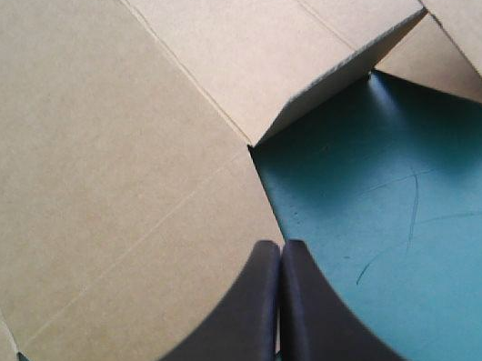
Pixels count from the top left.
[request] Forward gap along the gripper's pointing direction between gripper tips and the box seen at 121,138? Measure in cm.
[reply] 18.2 centimeters.
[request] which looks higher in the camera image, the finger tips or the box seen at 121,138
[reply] The box seen at 121,138.
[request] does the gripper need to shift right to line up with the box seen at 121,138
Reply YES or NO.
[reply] NO.
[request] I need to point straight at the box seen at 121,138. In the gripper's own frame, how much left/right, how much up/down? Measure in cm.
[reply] Left 10.4 centimeters; down 2.3 centimeters.
